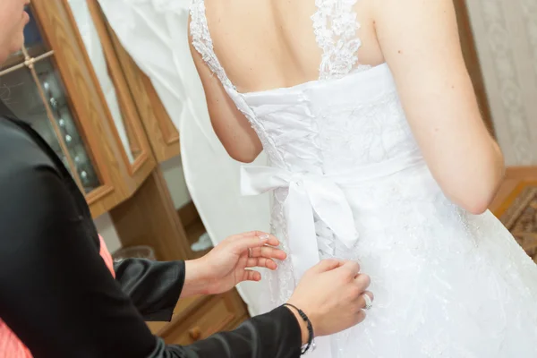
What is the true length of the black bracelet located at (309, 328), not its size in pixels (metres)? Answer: 0.07 metres
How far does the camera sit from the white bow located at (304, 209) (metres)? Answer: 1.49 metres
